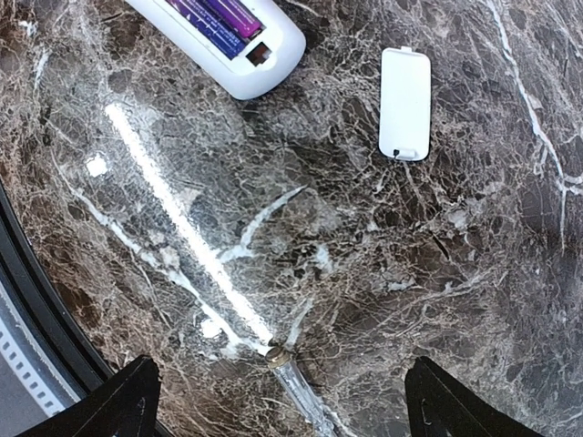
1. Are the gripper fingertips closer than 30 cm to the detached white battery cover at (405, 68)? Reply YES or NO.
YES
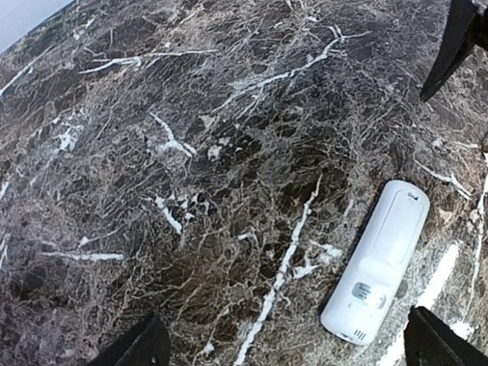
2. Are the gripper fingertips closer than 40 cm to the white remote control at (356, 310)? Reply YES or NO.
YES
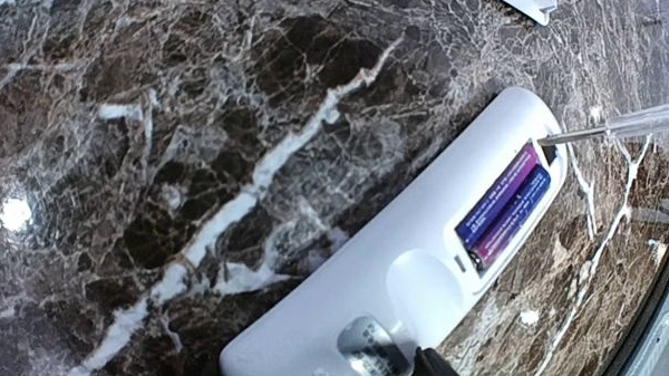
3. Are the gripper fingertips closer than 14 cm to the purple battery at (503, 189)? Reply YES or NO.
YES
